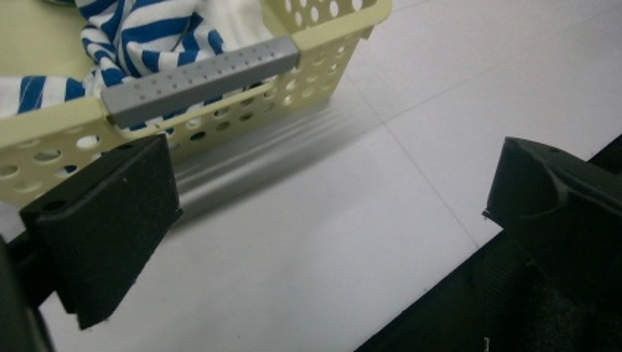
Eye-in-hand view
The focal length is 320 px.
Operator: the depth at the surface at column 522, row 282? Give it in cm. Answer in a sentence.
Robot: The surface at column 522, row 282 lies at roughly 20.3 centimetres from the camera.
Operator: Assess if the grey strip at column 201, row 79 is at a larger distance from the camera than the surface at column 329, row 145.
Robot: Nope.
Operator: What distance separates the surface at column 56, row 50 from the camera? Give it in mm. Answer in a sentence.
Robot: The distance from the camera to the surface at column 56, row 50 is 207 millimetres.
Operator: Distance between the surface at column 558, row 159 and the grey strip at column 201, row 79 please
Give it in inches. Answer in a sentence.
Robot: The grey strip at column 201, row 79 lies at a distance from the surface at column 558, row 159 of about 4.5 inches.
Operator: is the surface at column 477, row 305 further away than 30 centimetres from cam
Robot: Nope.
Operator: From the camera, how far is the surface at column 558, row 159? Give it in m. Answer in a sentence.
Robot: From the lens, the surface at column 558, row 159 is about 0.073 metres away.
